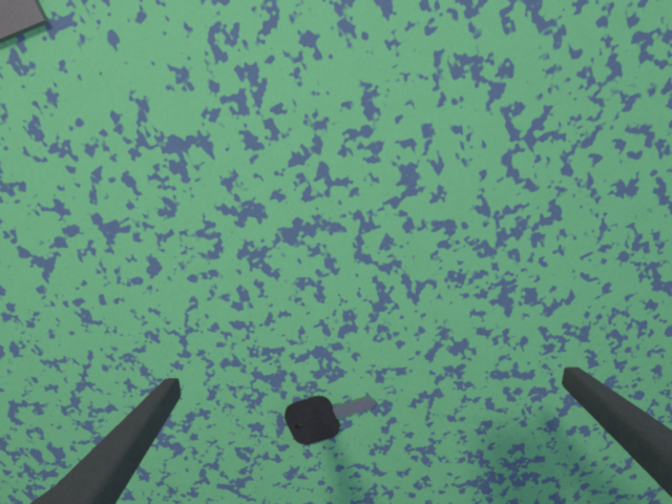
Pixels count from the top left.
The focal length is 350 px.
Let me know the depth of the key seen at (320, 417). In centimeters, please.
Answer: 19.6 cm
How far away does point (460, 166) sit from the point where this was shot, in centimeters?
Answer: 16.1 cm
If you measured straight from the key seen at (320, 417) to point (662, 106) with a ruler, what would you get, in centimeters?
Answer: 22.1 cm
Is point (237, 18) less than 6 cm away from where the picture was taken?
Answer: no
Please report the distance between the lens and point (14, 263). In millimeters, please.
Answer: 173 mm
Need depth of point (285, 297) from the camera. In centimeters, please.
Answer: 17.9 cm
